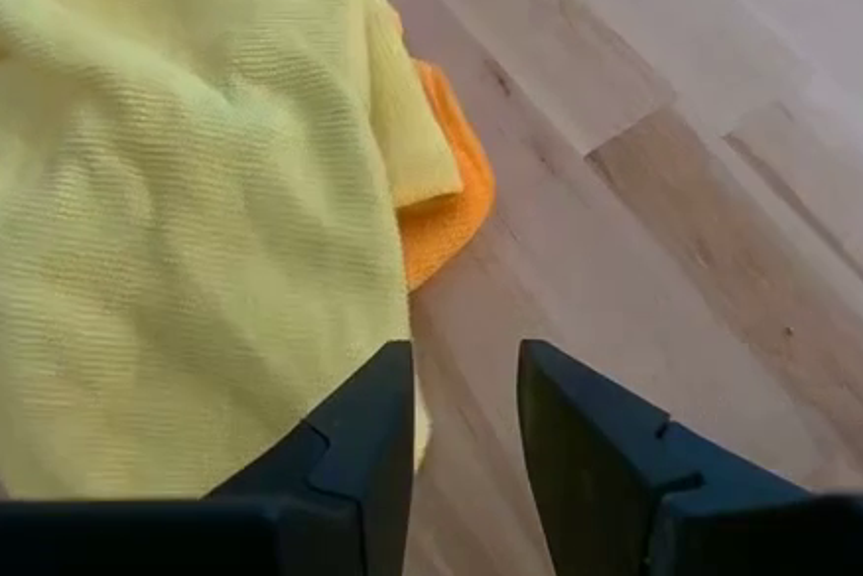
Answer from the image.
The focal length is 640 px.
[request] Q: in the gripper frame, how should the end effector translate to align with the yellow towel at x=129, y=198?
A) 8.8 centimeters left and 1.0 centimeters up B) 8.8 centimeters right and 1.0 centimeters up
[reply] A
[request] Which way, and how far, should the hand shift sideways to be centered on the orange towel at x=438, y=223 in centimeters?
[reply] 0.4 centimeters left
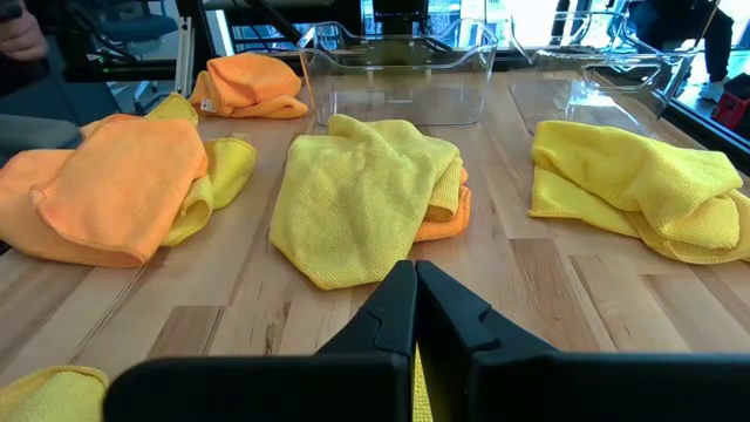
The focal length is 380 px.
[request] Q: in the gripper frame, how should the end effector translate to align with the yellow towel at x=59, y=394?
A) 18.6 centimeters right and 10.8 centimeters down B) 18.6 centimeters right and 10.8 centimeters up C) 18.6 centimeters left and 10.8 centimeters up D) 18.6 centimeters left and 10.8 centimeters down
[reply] D
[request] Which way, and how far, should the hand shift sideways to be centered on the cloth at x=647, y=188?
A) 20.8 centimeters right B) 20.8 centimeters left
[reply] A
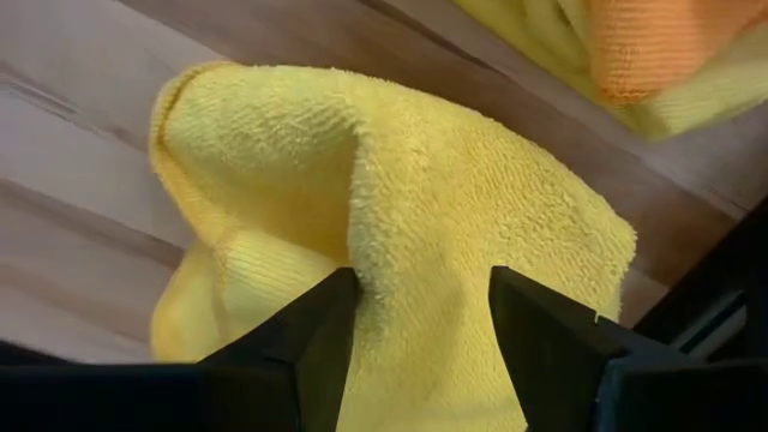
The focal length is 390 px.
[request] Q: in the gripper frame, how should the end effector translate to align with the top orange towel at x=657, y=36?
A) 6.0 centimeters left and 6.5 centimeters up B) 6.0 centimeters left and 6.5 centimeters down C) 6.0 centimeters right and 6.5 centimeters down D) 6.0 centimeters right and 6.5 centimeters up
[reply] D
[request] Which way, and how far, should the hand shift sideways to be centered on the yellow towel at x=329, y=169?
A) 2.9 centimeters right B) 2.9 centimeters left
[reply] B
